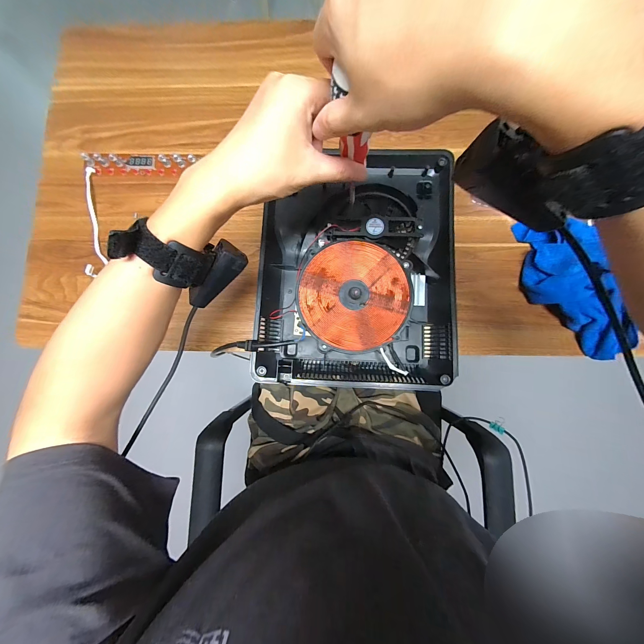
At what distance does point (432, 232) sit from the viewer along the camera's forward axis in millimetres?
409

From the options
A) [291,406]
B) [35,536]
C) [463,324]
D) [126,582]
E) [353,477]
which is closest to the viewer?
[35,536]

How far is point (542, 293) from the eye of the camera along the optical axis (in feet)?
1.32

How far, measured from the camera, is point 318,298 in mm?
376

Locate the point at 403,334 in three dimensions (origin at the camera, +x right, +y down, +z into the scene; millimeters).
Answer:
(113, 17, 376)

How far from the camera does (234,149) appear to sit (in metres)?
0.20

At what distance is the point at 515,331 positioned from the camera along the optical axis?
41.6 centimetres

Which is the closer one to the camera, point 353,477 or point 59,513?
point 59,513

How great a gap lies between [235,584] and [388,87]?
0.34 metres

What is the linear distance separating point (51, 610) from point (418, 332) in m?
0.42

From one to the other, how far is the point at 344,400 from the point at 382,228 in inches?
12.48

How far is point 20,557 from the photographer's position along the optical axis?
0.17 meters

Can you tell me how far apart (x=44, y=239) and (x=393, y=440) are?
0.68 metres

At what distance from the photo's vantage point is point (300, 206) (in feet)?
1.36

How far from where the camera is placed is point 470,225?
436mm

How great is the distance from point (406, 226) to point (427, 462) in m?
0.42

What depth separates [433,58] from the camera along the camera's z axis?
109mm

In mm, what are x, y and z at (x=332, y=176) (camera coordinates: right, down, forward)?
(9, -126, 236)

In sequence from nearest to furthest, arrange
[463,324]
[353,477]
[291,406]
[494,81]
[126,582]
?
[494,81], [126,582], [353,477], [463,324], [291,406]

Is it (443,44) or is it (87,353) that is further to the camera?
(87,353)

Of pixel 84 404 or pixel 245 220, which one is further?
pixel 245 220

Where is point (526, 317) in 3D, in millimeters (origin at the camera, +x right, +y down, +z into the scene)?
(314, -6, 417)

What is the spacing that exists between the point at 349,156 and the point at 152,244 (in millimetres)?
177
